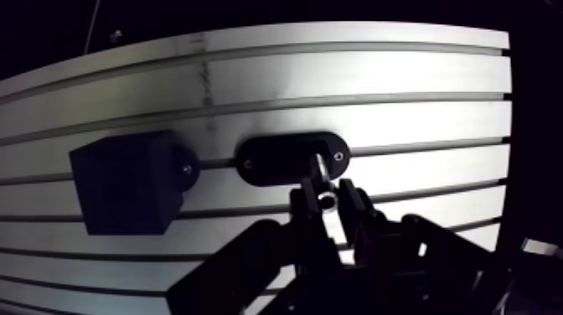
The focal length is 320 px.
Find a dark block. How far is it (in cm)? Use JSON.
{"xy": [126, 168], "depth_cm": 22.9}
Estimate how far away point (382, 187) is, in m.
0.306
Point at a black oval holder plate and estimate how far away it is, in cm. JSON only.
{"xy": [272, 160], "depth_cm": 28.7}
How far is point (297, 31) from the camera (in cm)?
27.2
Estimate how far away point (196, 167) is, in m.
0.293
